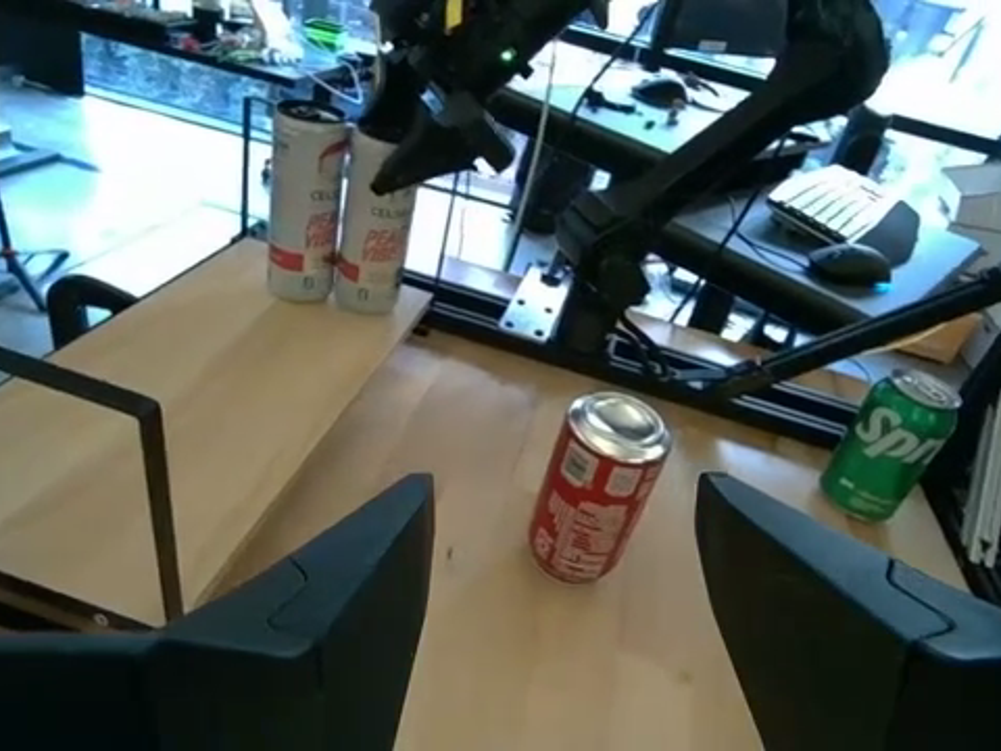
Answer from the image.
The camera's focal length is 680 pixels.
Question: What's the end-to-end length of the green can @ <904, 424>?
a: 13.0 centimetres
b: 19.4 centimetres
Answer: a

Question: What's the as-the-crow-flies distance from the green can @ <904, 424> to the white can @ <376, 226>?
a: 44.3 centimetres
b: 78.1 centimetres
Answer: a

